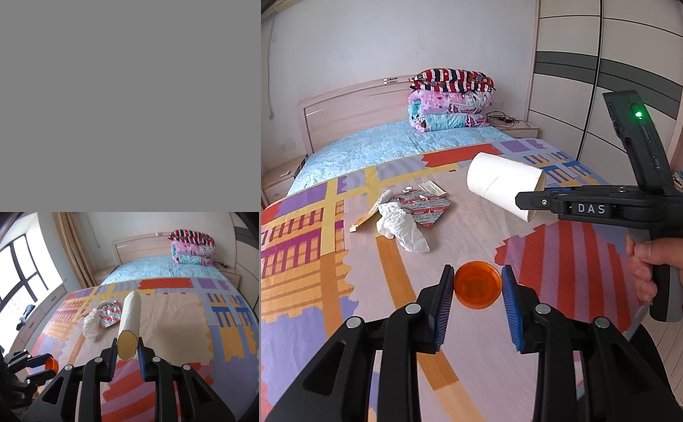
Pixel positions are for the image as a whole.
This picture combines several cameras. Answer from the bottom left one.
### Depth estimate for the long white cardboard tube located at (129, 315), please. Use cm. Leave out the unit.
11.2

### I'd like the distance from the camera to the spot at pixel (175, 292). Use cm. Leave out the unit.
25.6

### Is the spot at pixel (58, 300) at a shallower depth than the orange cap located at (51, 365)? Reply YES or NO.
NO

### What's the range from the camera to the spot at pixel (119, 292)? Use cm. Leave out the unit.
33.4

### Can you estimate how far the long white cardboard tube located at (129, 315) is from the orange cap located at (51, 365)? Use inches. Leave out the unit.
5.8

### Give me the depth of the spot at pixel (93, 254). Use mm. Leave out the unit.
1764

